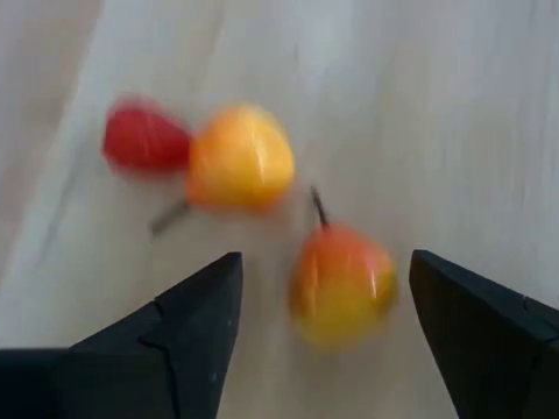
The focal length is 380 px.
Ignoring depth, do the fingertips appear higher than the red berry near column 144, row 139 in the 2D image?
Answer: no
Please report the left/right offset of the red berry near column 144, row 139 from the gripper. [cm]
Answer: 5.7 cm left
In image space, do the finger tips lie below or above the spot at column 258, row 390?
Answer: above
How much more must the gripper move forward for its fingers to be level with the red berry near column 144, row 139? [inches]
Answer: 0.7 in
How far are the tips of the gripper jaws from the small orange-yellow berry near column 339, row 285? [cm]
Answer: 1.6 cm
